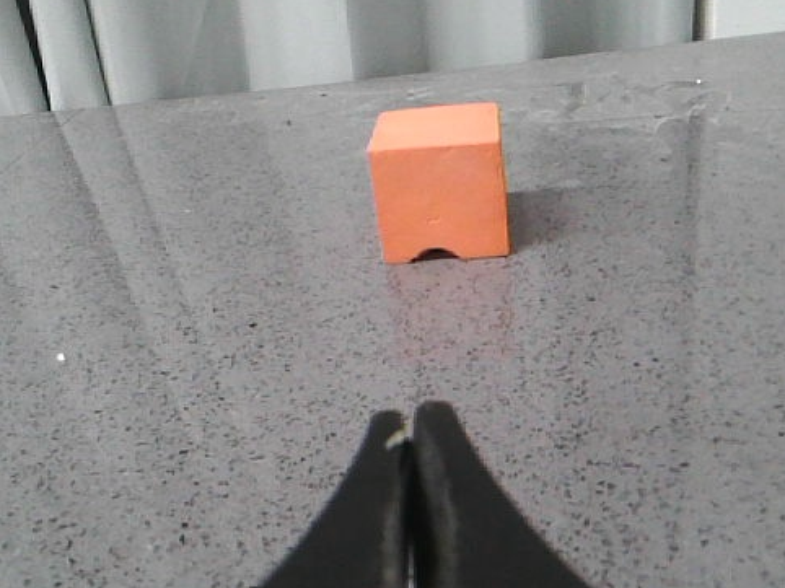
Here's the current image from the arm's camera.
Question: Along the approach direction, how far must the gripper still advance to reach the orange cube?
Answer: ~24.9 centimetres

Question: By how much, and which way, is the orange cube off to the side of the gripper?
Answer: Right: 1.1 centimetres

